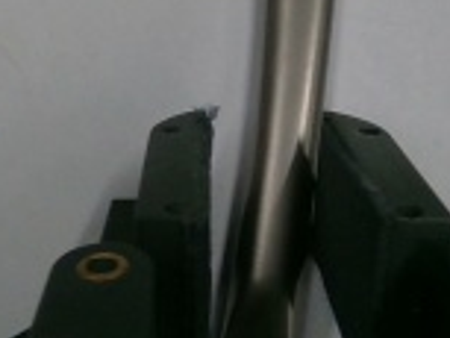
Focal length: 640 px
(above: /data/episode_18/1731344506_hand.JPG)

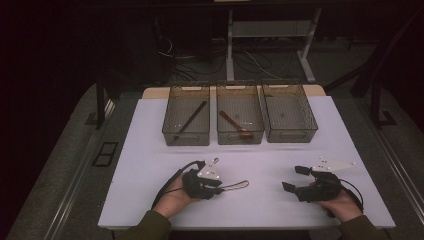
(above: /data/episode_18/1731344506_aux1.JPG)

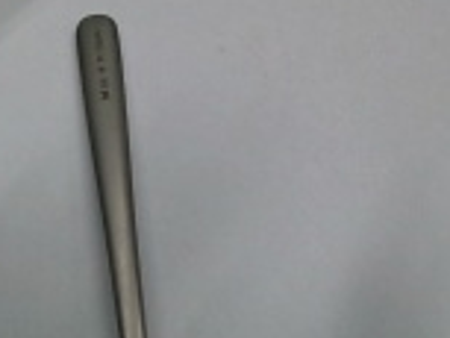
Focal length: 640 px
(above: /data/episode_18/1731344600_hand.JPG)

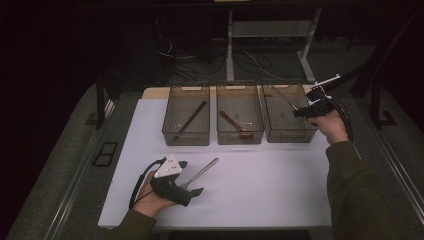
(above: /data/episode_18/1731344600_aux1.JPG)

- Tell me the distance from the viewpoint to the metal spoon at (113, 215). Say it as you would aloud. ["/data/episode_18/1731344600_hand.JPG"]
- sixteen centimetres
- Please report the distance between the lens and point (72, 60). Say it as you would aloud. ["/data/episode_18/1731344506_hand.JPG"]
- twelve centimetres
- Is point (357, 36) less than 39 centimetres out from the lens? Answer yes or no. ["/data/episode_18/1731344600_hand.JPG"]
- yes
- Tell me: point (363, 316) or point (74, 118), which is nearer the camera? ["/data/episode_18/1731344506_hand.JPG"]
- point (363, 316)
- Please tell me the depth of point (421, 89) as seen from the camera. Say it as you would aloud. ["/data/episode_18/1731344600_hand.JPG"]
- twenty centimetres
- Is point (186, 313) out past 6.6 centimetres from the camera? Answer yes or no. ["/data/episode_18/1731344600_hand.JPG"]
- yes
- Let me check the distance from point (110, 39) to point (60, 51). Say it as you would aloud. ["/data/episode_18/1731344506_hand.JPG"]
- one centimetre
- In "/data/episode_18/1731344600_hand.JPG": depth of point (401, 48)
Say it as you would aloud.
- twenty-one centimetres
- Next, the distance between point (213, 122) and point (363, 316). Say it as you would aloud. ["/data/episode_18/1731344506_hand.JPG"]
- five centimetres
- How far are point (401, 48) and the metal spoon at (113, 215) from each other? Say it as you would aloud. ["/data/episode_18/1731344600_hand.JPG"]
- eleven centimetres
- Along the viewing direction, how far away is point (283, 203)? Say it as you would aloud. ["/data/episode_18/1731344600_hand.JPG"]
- seventeen centimetres
